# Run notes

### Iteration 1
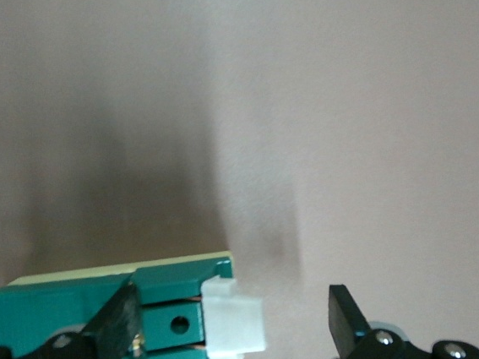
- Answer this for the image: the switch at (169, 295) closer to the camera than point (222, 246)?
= yep
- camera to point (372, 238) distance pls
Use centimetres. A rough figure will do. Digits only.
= 21
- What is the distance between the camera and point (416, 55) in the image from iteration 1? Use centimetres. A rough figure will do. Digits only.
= 22

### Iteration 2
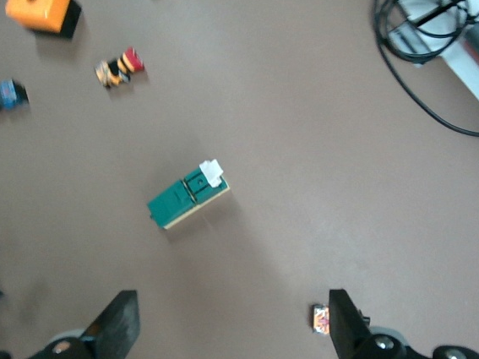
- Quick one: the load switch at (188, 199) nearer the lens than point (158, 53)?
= yep
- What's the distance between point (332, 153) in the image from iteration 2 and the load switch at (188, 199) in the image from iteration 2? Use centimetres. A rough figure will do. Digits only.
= 23

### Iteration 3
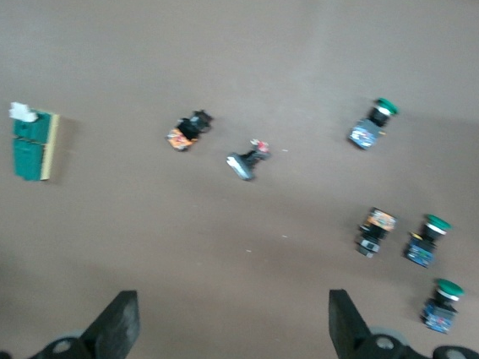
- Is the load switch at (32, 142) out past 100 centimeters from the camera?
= nope
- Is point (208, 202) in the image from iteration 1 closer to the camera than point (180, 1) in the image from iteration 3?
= yep
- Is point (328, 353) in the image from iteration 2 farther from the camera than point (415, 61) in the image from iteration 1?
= yep
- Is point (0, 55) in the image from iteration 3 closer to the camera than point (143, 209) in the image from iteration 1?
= nope
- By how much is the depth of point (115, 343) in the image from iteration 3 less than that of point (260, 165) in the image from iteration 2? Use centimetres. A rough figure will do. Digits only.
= 39
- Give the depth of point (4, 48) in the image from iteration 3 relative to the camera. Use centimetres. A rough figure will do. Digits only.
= 60
